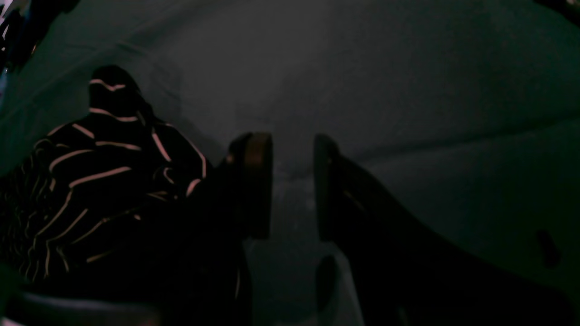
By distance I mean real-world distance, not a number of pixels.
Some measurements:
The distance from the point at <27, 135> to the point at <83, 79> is 5.7 inches.
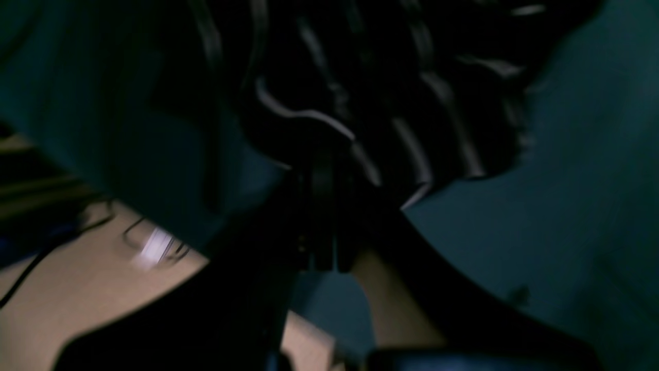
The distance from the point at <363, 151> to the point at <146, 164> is 5.9 inches.
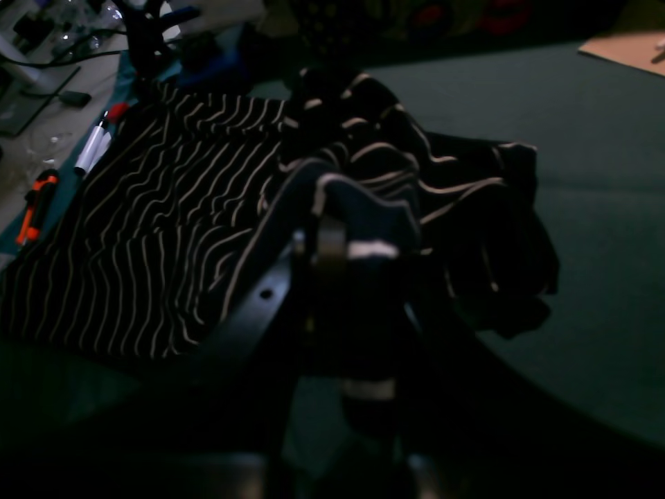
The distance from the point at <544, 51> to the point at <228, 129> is 13.7 inches.
